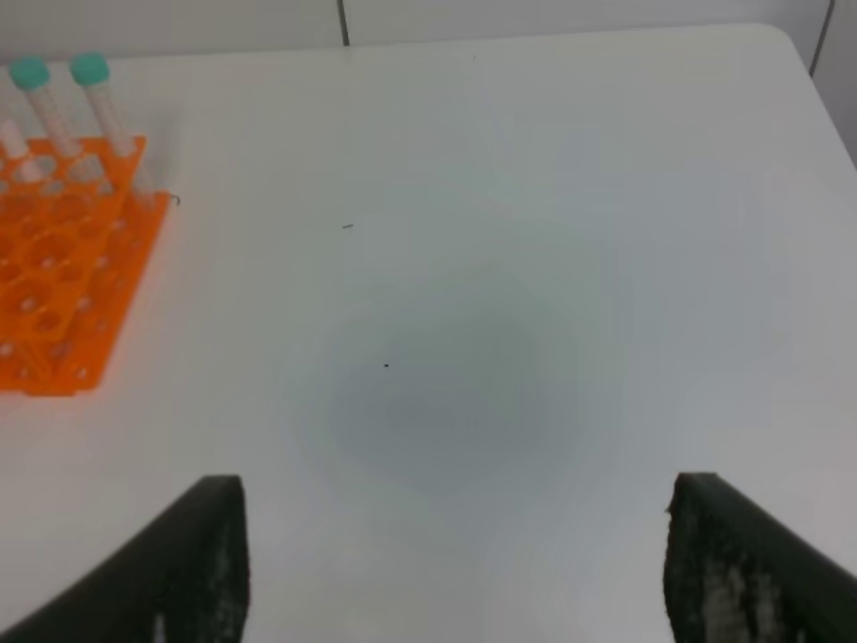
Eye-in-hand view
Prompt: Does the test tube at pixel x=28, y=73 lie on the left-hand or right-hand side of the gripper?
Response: left

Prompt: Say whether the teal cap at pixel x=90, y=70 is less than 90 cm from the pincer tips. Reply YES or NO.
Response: YES

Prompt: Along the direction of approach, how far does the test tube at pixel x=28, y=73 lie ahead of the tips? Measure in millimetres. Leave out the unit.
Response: 390

